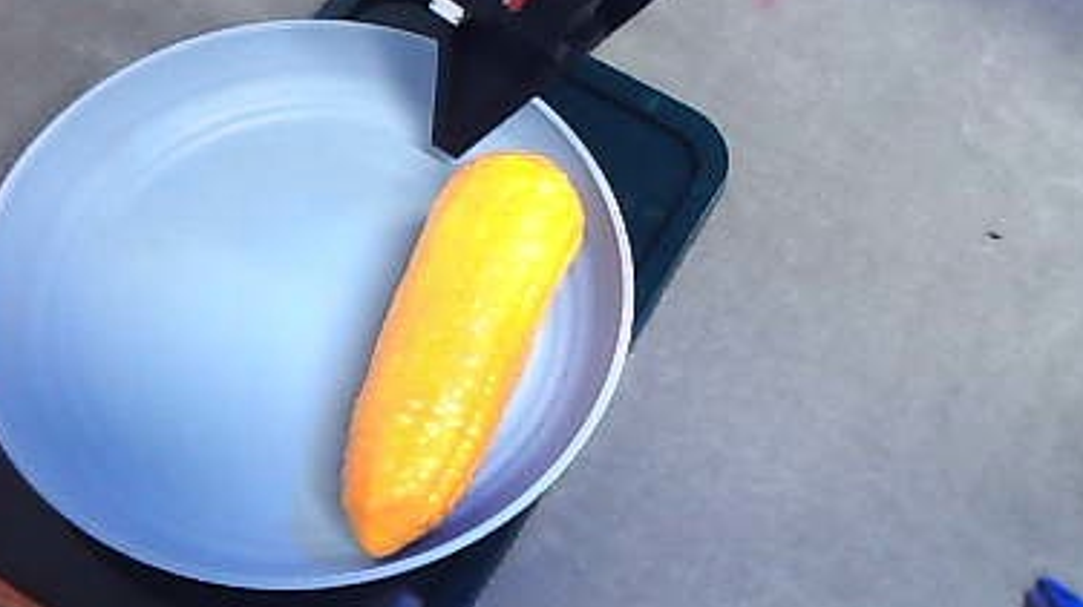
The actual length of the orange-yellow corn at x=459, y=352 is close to 14.4 cm.
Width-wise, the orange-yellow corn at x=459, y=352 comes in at 4.8 cm.
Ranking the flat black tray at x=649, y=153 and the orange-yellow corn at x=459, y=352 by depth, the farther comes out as the flat black tray.
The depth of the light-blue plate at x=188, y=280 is 44.1 cm.
